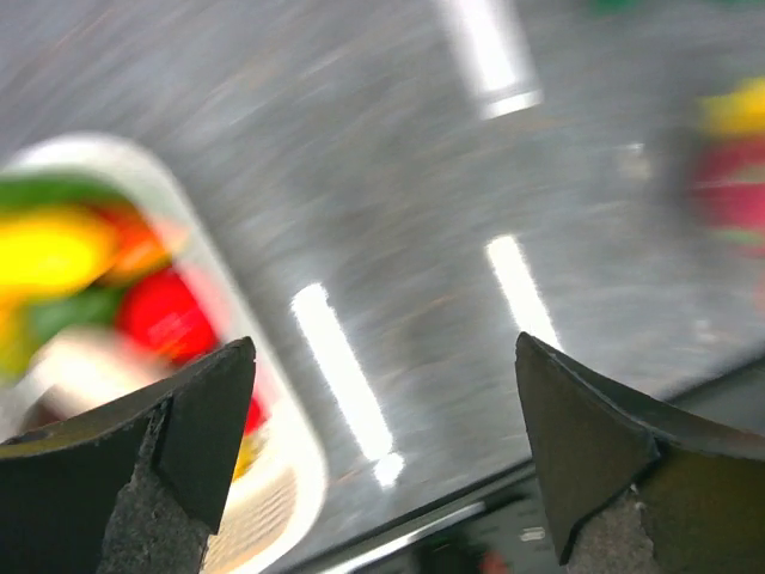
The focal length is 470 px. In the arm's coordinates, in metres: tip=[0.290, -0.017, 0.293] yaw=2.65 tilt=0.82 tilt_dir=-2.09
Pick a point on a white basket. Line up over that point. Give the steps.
White basket: at (275, 501)
Where the gripper would land: (380, 290)
Gap right in the image ≈ -0.090 m
Gap up in the image ≈ -0.175 m
Image right, in the arm's axes = (cos(yaw), sin(yaw)) = (cos(2.65), sin(2.65)) = (-0.882, 0.472)
Image up, in the arm's axes = (-sin(yaw), cos(yaw)) = (-0.472, -0.882)
Move = gap right × image right + gap up × image up = -0.090 × (-0.882, 0.472) + (-0.175) × (-0.472, -0.882) = (0.162, 0.112) m
Target = tip + move = (0.290, -0.017) + (0.162, 0.112) = (0.452, 0.095) m
Distance to move = √(0.162² + 0.112²) = 0.197 m
Lined up already (within 0.02 m)? 0.197 ≥ 0.02, so no
